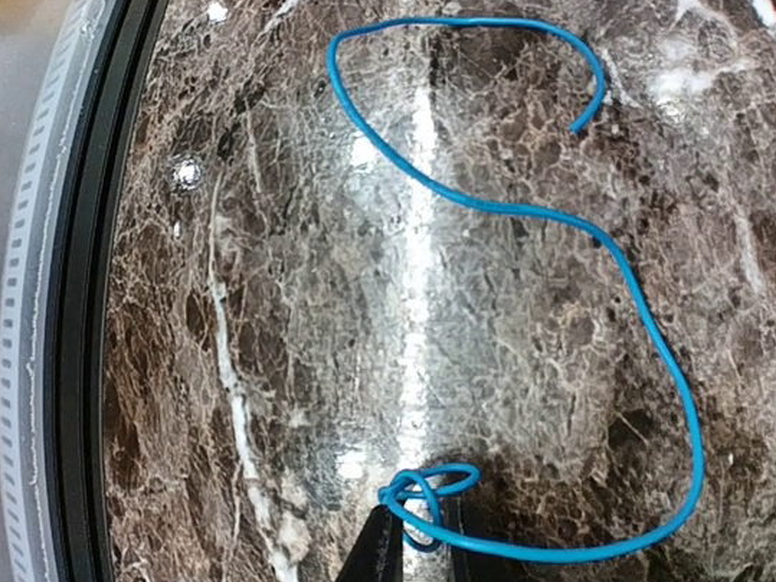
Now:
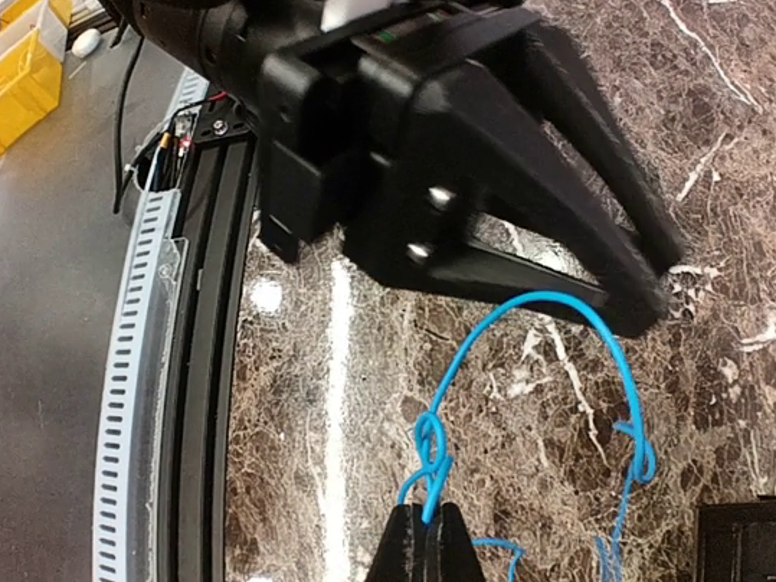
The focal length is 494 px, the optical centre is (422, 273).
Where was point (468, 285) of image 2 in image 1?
moved
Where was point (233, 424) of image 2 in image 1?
[121, 219]
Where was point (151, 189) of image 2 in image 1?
out of view
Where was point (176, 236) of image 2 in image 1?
out of view
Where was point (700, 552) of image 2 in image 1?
out of view
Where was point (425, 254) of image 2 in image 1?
out of view
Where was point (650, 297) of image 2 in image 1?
moved
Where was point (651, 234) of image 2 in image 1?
moved
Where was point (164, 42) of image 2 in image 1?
moved
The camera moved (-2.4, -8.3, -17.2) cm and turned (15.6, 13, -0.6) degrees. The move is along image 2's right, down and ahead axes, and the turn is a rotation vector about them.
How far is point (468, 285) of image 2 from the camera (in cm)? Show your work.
In image 1: it moved, so can't triangulate
Depth ~ 13.2 cm
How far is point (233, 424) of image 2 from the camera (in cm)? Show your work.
In image 1: (121, 219)
Lens distortion: too large to triangulate
Depth ~ 30.8 cm
